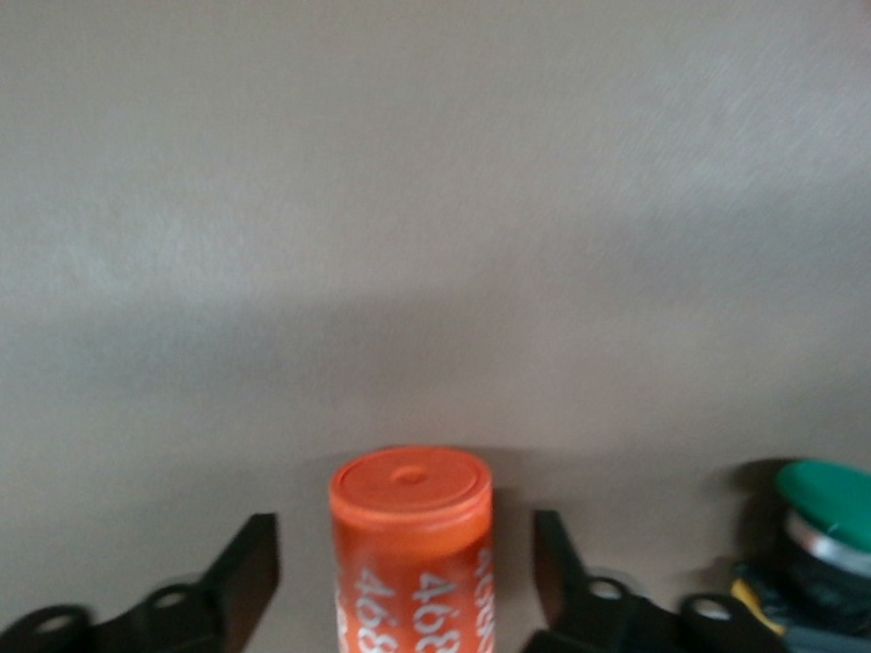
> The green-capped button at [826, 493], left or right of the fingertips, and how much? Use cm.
right: 11.9 centimeters
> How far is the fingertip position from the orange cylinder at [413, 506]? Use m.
0.036 meters
